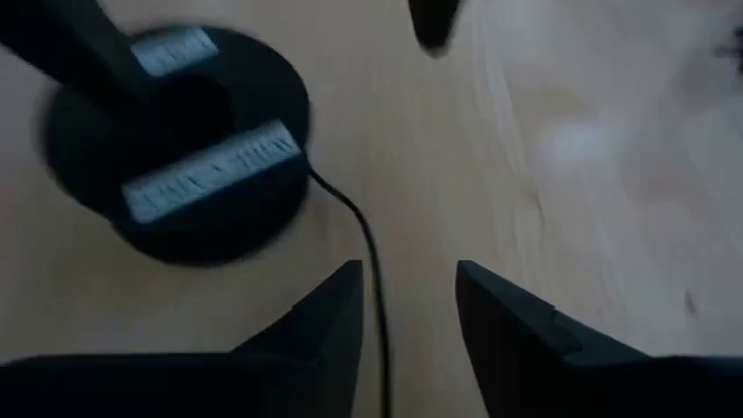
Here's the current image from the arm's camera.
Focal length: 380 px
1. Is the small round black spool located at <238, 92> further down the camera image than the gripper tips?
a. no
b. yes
a.
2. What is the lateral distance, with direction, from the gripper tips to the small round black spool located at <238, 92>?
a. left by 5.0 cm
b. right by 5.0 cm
a.
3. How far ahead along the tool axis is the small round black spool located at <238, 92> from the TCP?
1.7 cm
